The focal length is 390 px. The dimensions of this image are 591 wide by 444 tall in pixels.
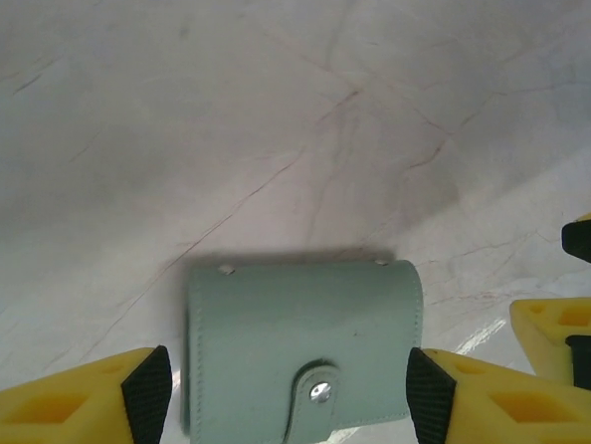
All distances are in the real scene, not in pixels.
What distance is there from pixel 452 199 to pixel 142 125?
0.504ft

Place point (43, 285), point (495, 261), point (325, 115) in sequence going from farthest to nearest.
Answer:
point (495, 261) → point (325, 115) → point (43, 285)

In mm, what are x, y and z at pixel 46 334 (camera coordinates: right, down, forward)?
(-93, 42, 142)

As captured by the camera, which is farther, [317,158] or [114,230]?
[317,158]

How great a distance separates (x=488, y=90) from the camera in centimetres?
20.3

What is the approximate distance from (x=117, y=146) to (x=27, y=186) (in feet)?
0.110

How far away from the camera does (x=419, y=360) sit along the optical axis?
0.086 m

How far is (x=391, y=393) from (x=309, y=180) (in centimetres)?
10.6

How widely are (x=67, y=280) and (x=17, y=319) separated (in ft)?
0.070

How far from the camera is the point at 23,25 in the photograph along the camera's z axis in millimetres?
126

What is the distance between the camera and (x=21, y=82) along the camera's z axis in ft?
0.420

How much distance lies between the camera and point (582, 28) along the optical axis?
22.2cm

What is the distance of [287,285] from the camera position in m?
0.163

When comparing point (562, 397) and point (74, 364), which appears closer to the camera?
point (562, 397)

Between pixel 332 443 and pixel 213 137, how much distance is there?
0.532ft

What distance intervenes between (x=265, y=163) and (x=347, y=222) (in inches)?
1.91

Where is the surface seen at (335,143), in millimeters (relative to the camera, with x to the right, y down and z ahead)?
(18, -35, 175)

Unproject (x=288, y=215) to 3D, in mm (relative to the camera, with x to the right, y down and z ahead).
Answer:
(-3, -3, 172)

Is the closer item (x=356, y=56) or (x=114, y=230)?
(x=114, y=230)

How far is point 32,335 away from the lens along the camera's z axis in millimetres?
141

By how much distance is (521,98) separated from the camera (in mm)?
213

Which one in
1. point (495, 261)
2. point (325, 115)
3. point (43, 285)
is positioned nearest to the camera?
point (43, 285)

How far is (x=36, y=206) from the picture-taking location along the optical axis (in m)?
0.135
